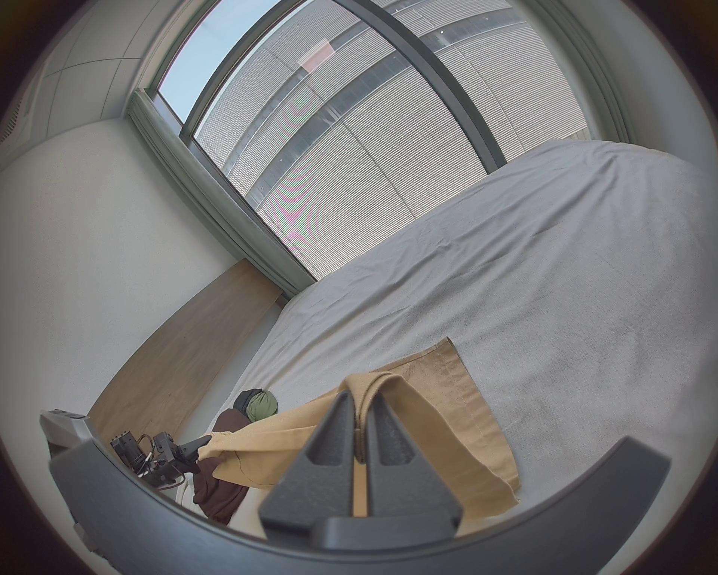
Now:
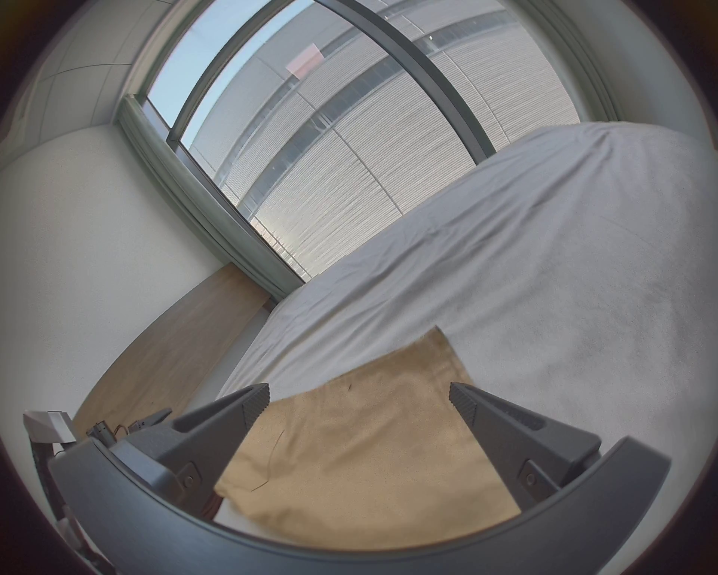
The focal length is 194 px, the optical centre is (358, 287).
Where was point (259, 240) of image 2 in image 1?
[273, 238]
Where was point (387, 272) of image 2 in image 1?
[403, 281]
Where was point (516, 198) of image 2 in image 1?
[523, 221]
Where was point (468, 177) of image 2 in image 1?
[478, 188]
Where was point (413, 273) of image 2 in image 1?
[427, 285]
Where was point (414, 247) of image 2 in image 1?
[428, 258]
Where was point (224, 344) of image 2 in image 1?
[239, 339]
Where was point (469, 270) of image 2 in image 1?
[477, 289]
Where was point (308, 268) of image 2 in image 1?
[320, 266]
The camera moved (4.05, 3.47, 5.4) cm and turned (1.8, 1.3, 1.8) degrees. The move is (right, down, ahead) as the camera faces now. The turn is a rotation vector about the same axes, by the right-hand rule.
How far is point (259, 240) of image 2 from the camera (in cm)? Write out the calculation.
In image 1: (273, 238)
Lens distortion: too large to triangulate
Estimated depth ≈ 120.6 cm
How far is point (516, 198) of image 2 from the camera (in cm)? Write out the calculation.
In image 1: (523, 221)
Lens distortion: too large to triangulate
Estimated depth ≈ 32.7 cm
